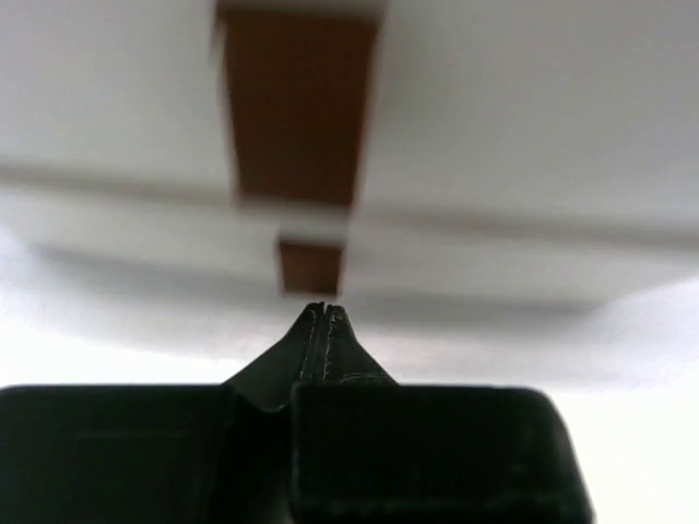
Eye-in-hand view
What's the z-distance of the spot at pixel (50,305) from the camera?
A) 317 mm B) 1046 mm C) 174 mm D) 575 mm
C)
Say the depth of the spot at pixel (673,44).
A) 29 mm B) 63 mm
B)
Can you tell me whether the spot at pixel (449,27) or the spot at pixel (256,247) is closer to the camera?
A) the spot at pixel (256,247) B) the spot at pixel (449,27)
B)
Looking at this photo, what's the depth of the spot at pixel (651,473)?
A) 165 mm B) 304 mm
A)
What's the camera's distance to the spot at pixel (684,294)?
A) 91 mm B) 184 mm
B)
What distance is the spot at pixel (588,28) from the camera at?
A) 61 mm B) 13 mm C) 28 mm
A)
